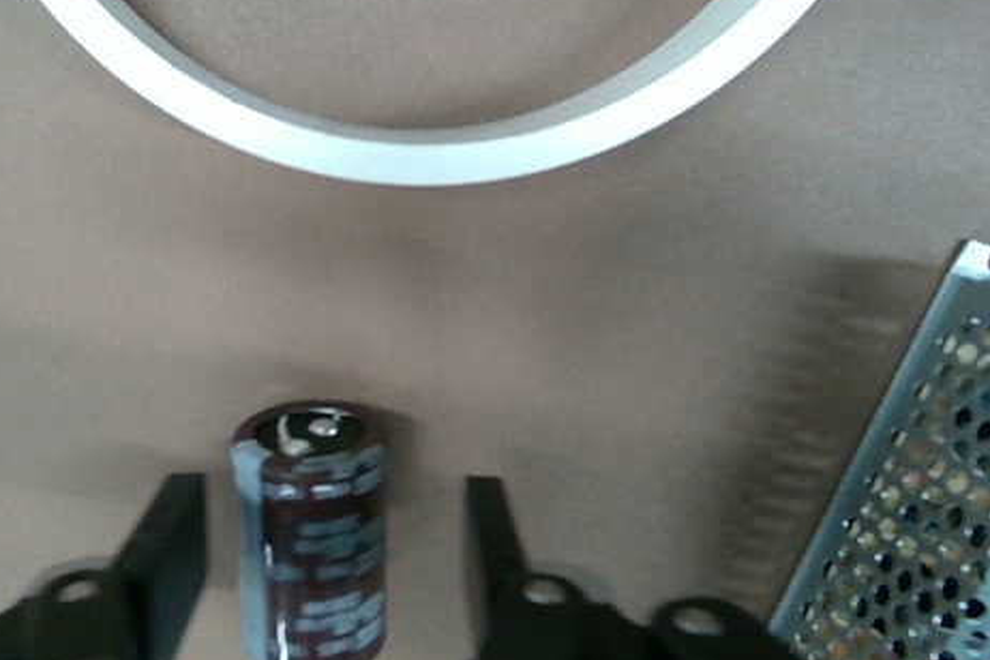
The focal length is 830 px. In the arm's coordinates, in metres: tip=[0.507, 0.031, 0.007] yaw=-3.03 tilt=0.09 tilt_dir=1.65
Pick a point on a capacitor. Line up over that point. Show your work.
Capacitor: pixel (307, 459)
Where the gripper would land: (331, 548)
Error right in the image: about -0.004 m
Error up in the image: about 0.023 m
Image right, in the arm's axes = (cos(yaw), sin(yaw)) = (cos(-3.03), sin(-3.03)) = (-0.994, -0.111)
Image up, in the arm's axes = (-sin(yaw), cos(yaw)) = (0.111, -0.994)
Move = error right * image right + error up * image up = -0.004 * (-0.994, -0.111) + 0.023 * (0.111, -0.994) = (0.007, -0.022) m
New position = tip + move = (0.507, 0.031) + (0.007, -0.022) = (0.514, 0.009) m
Length of the move = sqrt(0.007^2 + (-0.022)^2) = 0.023 m
Lined up to begin with (within 0.02 m)? 0.023 >= 0.02, so no
